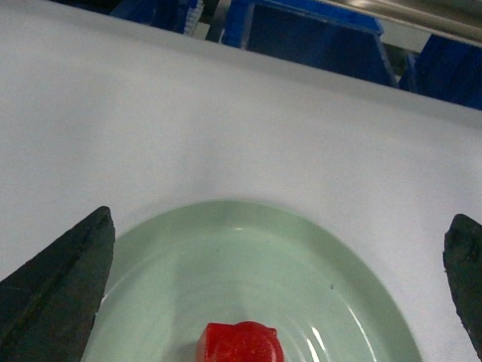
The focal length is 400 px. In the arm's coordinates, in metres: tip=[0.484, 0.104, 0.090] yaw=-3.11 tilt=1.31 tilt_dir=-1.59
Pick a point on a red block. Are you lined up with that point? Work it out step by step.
Red block: pixel (241, 344)
Spot straight below the gripper: (226, 322)
Gap right in the picture ≈ 0.006 m
Gap up in the picture ≈ -0.008 m
Picture right, in the arm's axes = (cos(yaw), sin(yaw)) = (cos(-3.11), sin(-3.11)) = (-1.000, -0.032)
Picture up, in the arm's axes = (-sin(yaw), cos(yaw)) = (0.032, -1.000)
Move = gap right × picture right + gap up × picture up = 0.006 × (-1.000, -0.032) + (-0.008) × (0.032, -1.000) = (-0.006, 0.008) m
Target = tip + move = (0.484, 0.104) + (-0.006, 0.008) = (0.478, 0.112) m
Length of the move = √((-0.006)² + 0.008²) = 0.010 m
Lined up (within 0.02 m)? 0.010 < 0.02, so yes
